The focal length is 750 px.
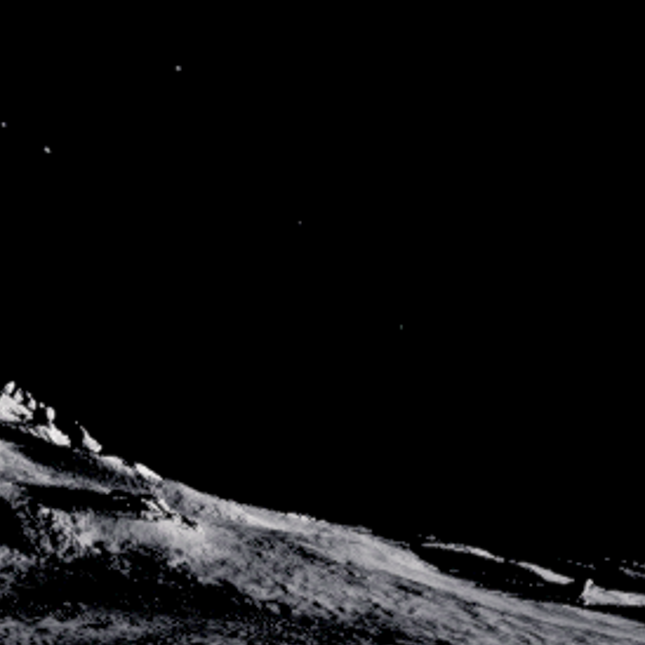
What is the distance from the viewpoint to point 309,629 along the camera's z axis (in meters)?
22.5

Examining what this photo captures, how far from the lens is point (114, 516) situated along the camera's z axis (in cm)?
4261

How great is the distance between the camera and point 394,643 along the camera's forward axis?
21.3 meters

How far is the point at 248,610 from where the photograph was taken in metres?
25.6

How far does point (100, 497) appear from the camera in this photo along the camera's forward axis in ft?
147

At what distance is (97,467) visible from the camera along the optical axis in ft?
250

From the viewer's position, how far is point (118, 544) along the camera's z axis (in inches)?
1488

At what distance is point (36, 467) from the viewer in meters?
71.2

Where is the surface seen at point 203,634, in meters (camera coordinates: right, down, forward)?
(-3.28, 8.68, 19.28)

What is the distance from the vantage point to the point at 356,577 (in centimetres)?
4127
